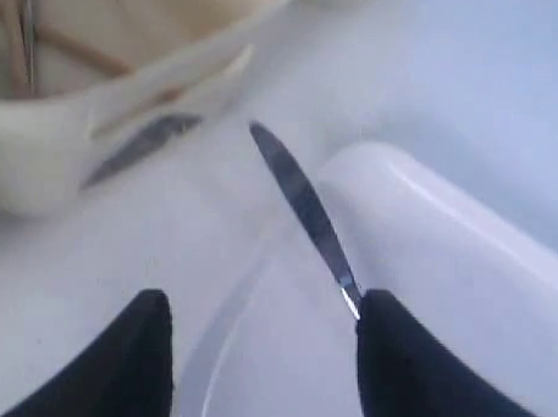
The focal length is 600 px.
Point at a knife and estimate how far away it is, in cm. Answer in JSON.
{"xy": [298, 206], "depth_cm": 34.3}
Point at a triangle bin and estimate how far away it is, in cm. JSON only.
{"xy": [28, 157], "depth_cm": 21.4}
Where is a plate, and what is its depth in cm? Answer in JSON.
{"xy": [503, 274], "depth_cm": 35.4}
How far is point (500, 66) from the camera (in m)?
0.434
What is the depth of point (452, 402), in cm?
7.8
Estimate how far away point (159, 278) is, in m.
0.310
